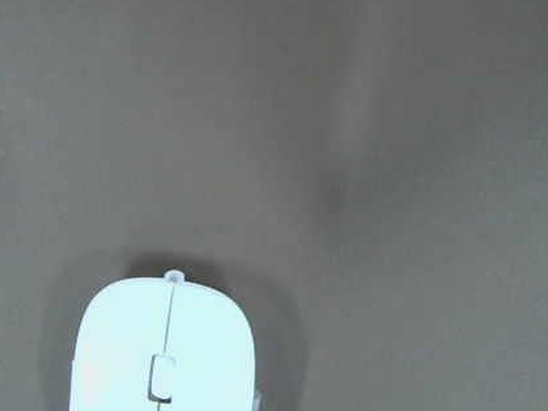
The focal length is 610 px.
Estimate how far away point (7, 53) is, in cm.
17.4
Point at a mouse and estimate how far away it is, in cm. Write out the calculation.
Pixel: (165, 360)
Opposite edges: (75, 351), (254, 351)
Size in pixels = 254 - 75 = 179 px
Real size: about 5.6 cm
Depth = focal length * real size / size in pixels = 610 * 5.6 / 179 = 19.1 cm
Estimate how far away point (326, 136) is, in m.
0.177
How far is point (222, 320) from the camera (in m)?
0.186
